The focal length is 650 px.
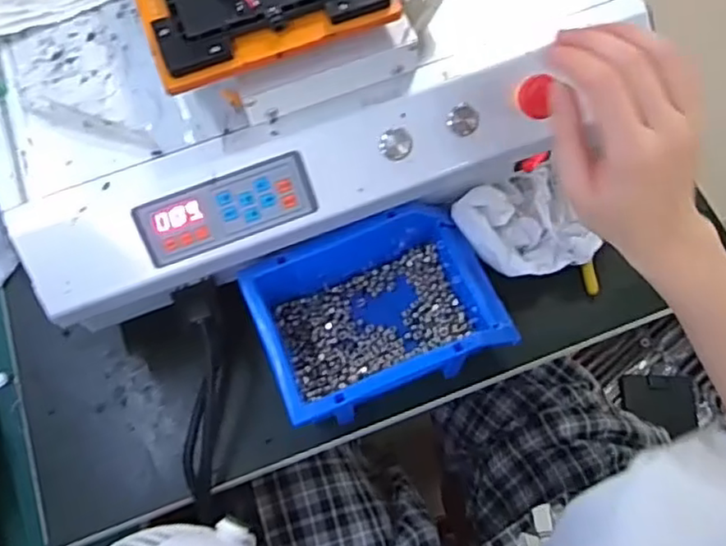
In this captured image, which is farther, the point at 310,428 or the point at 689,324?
the point at 310,428

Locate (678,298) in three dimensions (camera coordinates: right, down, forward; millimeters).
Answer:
(200, 16, 412)

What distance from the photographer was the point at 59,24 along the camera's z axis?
47.6 cm

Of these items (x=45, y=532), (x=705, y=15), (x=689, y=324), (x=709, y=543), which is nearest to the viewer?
(x=709, y=543)

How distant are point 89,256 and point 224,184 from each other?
0.10m

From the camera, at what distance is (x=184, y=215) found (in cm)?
42.9

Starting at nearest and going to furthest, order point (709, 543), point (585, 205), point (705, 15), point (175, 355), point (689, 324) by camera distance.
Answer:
point (709, 543) → point (585, 205) → point (689, 324) → point (175, 355) → point (705, 15)

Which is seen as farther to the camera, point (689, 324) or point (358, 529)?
point (358, 529)

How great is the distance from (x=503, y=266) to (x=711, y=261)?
0.16m

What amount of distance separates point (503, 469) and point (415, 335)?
0.821 ft

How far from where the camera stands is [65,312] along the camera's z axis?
43.1 cm

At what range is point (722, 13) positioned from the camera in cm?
182.2

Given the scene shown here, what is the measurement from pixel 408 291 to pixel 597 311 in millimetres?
156

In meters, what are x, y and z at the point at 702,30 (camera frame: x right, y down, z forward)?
(0.985, -0.704, 1.887)

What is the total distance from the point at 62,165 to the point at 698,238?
1.332 feet

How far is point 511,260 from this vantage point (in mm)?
524

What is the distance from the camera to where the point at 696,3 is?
185.4cm

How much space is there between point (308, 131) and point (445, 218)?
14.3cm

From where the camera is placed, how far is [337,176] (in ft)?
1.46

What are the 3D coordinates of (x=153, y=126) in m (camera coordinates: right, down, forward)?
(-0.139, -0.097, 0.433)

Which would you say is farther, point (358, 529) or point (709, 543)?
point (358, 529)

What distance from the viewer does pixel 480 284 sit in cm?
51.3

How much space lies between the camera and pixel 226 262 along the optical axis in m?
0.45
